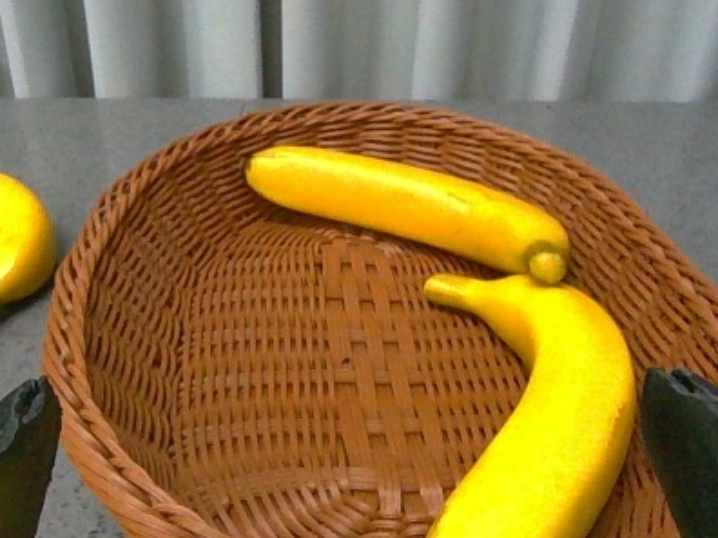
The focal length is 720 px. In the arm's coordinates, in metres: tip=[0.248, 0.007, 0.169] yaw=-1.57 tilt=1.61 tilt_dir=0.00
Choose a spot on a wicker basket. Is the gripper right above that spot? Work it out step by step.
Wicker basket: pixel (278, 415)
Spot straight below the gripper: below the image
Gap right in the image ~ -0.008 m
Gap up in the image ~ 0.149 m
Image right, in the arm's axes = (cos(yaw), sin(yaw)) = (cos(-1.57), sin(-1.57)) = (0.001, -1.000)
Image up, in the arm's axes = (-sin(yaw), cos(yaw)) = (1.000, 0.001)
Move = gap right * image right + gap up * image up = -0.008 * (0.001, -1.000) + 0.149 * (1.000, 0.001) = (0.149, 0.008) m
New position = tip + move = (0.248, 0.007) + (0.149, 0.008) = (0.397, 0.015) m
Distance to move = sqrt(0.149**2 + 0.008**2) = 0.149 m
Lined up (within 0.02 m)? 0.149 >= 0.02, so no
